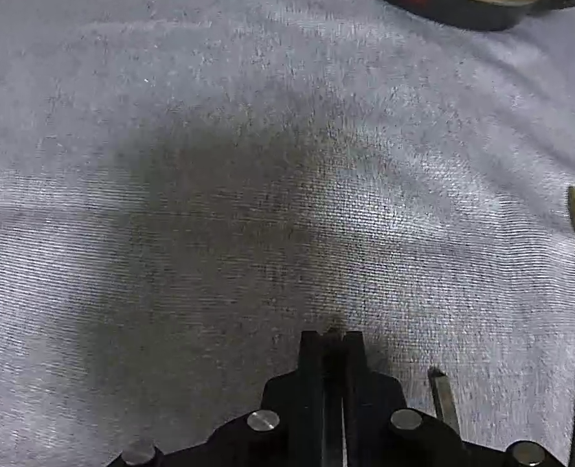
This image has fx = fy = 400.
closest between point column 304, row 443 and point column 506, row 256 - Point column 304, row 443
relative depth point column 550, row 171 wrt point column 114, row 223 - 2.6 centimeters
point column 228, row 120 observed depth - 16.4 centimeters
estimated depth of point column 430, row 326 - 13.7 centimeters
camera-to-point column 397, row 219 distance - 15.2 centimeters
